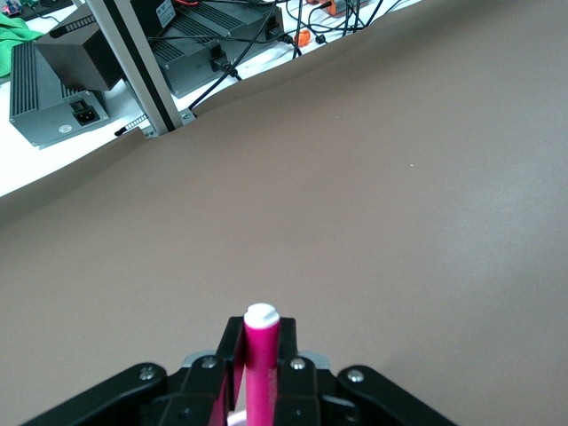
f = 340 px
By my estimate, the point at (x=402, y=405) is 3.8 inches from the camera.
By my estimate, the magenta-pink pen @ (x=261, y=367) is 5.7 inches from the camera.
By my estimate, the point at (x=97, y=192) is 18.2 inches from the camera.
By my estimate, the point at (x=279, y=153) is 18.2 inches from the camera.
By my estimate, the point at (x=96, y=389) is 4.1 inches from the camera.
By my estimate, the point at (x=360, y=401) is 3.9 inches from the camera.
The z-distance from the camera to the point at (x=482, y=405) is 10.6 inches.
